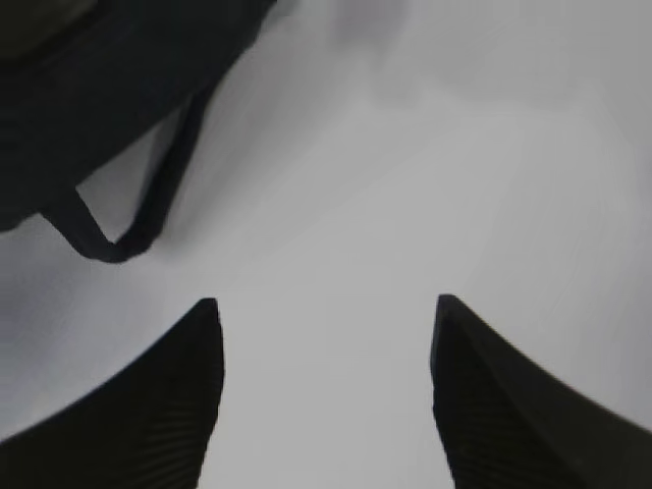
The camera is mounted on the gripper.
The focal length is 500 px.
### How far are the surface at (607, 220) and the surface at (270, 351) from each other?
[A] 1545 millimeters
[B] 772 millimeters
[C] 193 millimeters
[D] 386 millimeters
C

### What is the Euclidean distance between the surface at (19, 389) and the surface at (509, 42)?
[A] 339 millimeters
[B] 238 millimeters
A

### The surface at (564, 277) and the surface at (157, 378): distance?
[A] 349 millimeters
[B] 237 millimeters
B

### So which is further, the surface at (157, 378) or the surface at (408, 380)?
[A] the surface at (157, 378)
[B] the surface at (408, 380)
B

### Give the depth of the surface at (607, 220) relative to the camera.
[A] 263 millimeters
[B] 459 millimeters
A

